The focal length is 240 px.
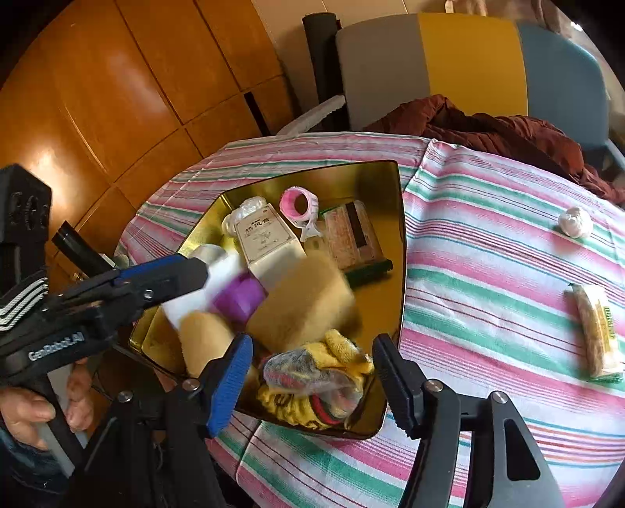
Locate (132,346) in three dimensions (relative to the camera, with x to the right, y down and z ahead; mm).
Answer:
(-207, 85, 212)

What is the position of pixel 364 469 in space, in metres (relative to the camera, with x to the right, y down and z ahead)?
(0.037, 0.139, 0.125)

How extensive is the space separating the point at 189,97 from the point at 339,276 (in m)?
1.127

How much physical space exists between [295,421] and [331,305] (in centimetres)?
7.9

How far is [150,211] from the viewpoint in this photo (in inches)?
25.96

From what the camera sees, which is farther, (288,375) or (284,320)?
(284,320)

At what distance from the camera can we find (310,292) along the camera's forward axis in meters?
0.167

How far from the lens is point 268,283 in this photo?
0.225 meters

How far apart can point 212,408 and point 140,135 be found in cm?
105.6

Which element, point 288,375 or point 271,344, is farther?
point 271,344

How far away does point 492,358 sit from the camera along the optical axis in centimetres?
14.1

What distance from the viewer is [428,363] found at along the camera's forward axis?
0.160 metres

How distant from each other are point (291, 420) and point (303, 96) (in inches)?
63.18

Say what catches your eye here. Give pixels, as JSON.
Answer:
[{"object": "snack bar", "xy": [596, 332]}, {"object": "white wad", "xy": [574, 222]}]

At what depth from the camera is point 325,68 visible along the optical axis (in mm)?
808

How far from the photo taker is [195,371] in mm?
149

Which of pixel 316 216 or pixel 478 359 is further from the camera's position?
pixel 316 216

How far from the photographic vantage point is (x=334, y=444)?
0.473 feet
